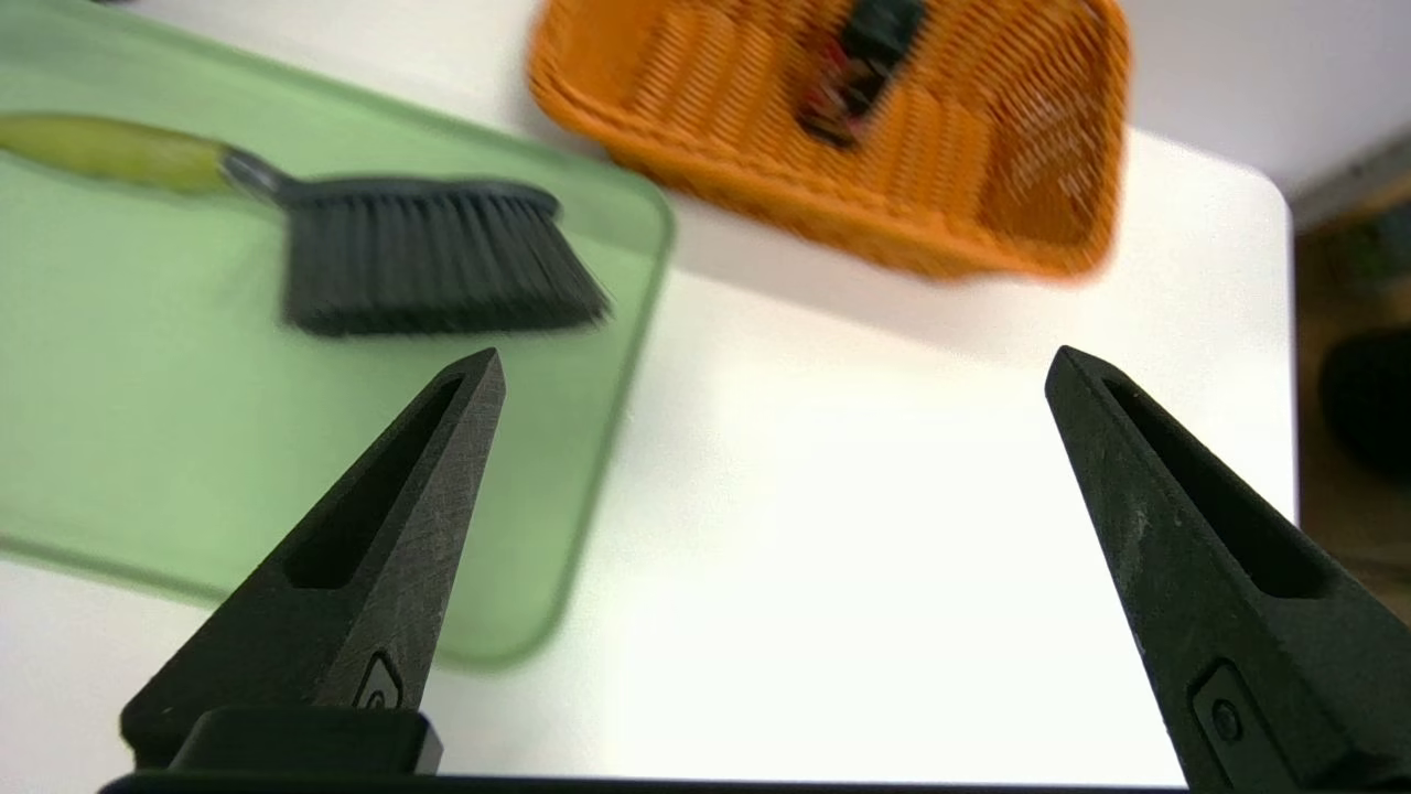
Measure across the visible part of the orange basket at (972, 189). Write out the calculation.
Real span ≈ 26.5 cm
Edges: (596, 138), (1121, 138)
Span in the image = 1121 − 596 = 525 px
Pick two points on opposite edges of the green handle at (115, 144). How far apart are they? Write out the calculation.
Real span ≈ 2.6 cm
Edges: (110, 177), (120, 122)
Span in the image = √((120 − 110)² + (177 − 122)²) = 56 px
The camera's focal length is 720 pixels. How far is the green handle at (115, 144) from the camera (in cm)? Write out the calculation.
Depth = focal length × real span / span in the image = 720 × 2.6 / 56 = 33.4 cm
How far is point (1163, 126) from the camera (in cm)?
48.9
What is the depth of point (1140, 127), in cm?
49.3
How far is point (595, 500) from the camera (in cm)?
35.5
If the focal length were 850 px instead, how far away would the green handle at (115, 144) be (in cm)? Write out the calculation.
Depth = focal length × real span / span in the image = 850 × 2.6 / 56 = 39.5 cm
